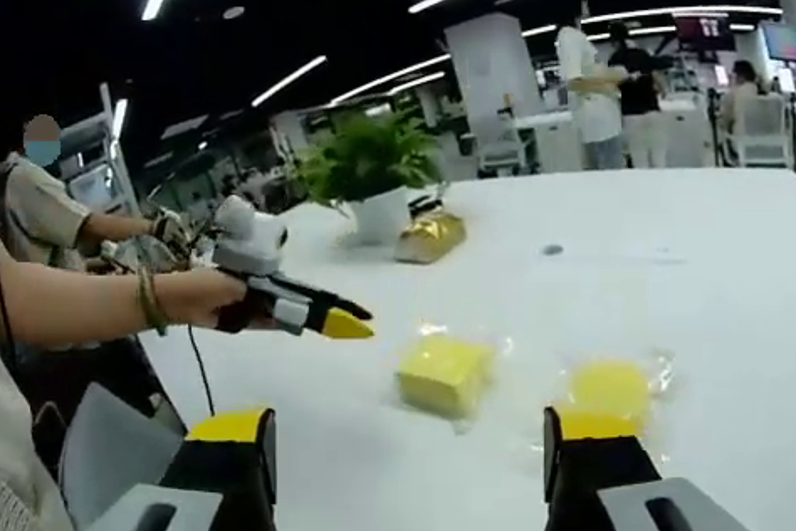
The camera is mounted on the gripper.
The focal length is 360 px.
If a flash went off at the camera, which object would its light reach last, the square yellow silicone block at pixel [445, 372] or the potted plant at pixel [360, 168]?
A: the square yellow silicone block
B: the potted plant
B
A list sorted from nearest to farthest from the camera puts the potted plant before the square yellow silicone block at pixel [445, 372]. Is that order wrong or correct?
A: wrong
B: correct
A
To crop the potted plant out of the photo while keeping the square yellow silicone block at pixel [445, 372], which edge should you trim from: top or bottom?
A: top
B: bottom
A
